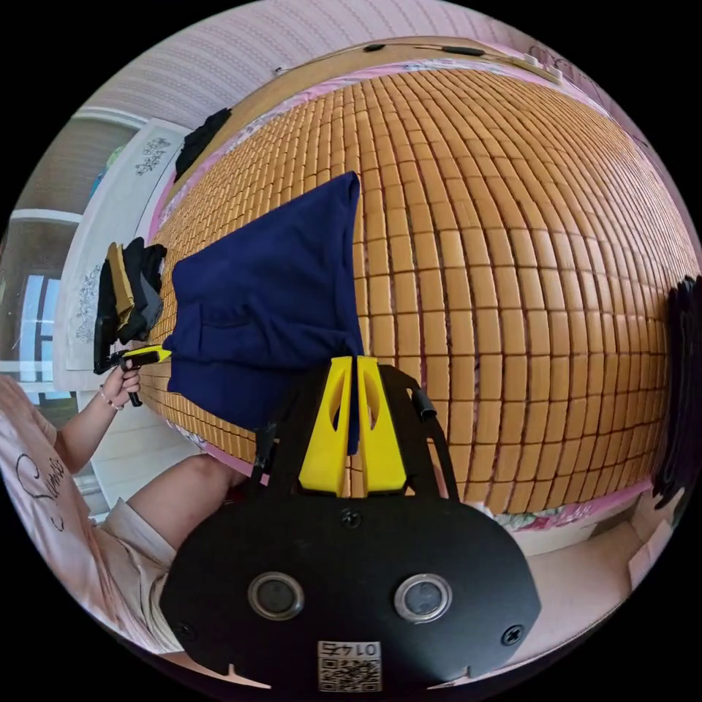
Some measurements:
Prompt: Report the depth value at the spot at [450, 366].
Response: The estimated depth of the spot at [450, 366] from the camera is 18.2 centimeters.

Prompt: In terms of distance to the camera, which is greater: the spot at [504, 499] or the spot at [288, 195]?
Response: Between the spot at [504, 499] and the spot at [288, 195], the object deeper in the scene is the spot at [288, 195].

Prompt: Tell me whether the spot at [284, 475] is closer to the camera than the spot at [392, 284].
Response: Yes

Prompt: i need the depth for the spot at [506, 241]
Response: The distance from the camera to the spot at [506, 241] is 15.3 centimeters.

